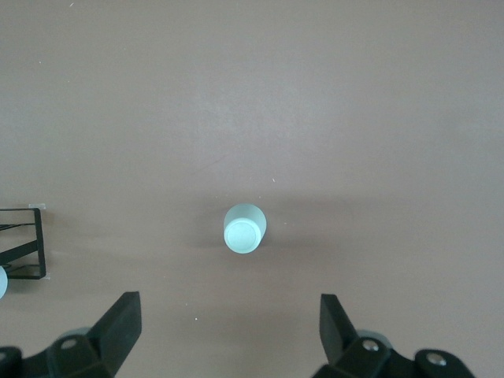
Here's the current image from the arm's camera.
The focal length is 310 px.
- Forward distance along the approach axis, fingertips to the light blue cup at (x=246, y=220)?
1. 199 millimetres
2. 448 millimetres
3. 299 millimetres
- 3
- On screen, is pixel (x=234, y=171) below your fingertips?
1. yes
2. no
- 2
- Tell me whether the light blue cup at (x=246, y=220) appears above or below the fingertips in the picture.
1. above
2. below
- 1
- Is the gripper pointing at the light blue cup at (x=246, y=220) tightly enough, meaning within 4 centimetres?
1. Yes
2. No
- 1
